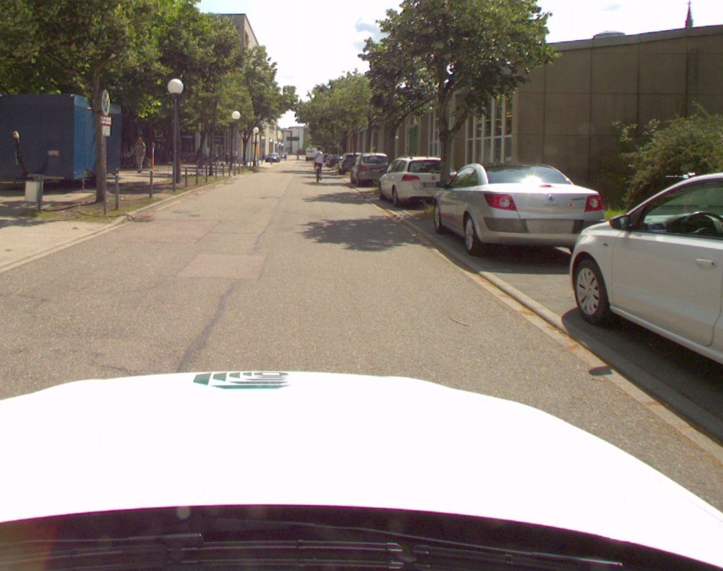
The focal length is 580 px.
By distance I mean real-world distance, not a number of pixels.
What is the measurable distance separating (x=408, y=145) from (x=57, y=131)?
27.2 m

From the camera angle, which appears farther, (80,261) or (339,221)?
(339,221)

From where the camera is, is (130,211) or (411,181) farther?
(411,181)

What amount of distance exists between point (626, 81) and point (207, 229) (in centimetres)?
1351

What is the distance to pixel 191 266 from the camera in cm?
801

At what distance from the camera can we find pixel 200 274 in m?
7.45

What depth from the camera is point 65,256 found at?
8.13 metres

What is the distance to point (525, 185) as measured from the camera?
8.93m

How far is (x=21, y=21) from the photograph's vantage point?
36.2 feet

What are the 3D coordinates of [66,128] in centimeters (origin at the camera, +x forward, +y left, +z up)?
(1572, 886, 445)

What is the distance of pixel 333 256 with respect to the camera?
30.4 feet

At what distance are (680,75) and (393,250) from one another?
526 inches

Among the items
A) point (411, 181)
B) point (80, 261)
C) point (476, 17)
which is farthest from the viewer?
point (411, 181)

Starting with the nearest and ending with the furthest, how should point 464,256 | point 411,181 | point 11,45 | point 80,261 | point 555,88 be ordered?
point 80,261
point 464,256
point 11,45
point 411,181
point 555,88

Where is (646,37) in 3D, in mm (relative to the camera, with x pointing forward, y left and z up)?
(18048, -8145, 7198)

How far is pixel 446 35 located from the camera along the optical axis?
43.6 feet

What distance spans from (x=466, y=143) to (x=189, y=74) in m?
12.3

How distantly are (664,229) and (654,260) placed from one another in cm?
36

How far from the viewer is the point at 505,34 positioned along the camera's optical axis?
1278 cm

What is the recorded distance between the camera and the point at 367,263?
875cm

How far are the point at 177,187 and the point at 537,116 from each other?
496 inches

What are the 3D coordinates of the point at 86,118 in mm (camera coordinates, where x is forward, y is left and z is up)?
(16603, 8677, 4995)
